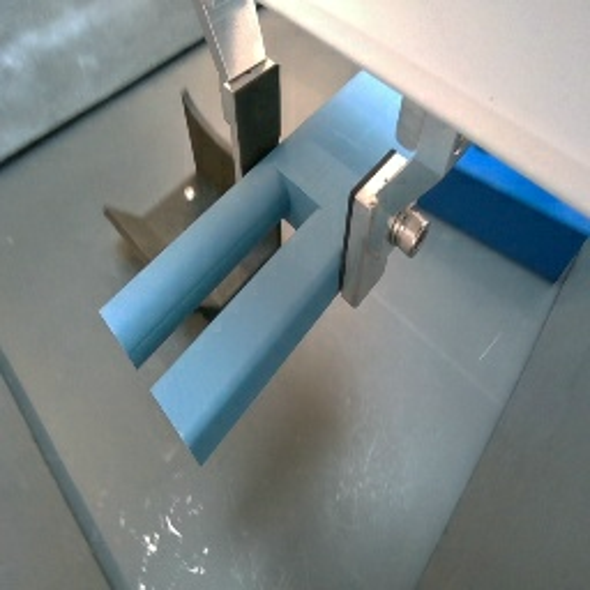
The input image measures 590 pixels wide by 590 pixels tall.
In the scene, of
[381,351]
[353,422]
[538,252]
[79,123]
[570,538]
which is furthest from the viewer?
[79,123]

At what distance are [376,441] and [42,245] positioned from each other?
0.341 meters

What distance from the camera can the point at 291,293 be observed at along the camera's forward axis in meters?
0.123

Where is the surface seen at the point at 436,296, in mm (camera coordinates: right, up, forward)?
(132, -1, 318)

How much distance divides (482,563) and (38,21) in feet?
1.897

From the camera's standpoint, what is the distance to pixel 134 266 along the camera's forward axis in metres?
0.338

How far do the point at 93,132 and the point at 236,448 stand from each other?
1.144ft

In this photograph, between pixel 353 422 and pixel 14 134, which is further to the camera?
pixel 14 134

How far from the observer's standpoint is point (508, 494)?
21.9 cm

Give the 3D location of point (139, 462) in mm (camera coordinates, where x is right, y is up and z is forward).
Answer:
(-107, -91, 258)

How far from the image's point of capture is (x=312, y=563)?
0.747ft

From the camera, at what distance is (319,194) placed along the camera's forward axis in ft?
0.464

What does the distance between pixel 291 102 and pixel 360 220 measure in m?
0.378

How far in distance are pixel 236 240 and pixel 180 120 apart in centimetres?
35.0

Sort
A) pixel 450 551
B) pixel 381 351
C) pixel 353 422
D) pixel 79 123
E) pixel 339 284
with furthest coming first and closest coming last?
1. pixel 79 123
2. pixel 381 351
3. pixel 353 422
4. pixel 450 551
5. pixel 339 284

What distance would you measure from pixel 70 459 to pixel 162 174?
235 mm

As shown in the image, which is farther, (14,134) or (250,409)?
(14,134)

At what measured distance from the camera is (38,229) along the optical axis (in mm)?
361

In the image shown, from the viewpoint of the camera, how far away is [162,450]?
10.27 inches

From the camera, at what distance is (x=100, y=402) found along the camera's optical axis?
0.913 ft

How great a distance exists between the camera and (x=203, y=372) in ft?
0.366

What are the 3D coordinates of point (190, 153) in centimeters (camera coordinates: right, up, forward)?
(-11.2, 12.2, 41.1)

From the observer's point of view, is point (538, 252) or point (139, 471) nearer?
point (139, 471)
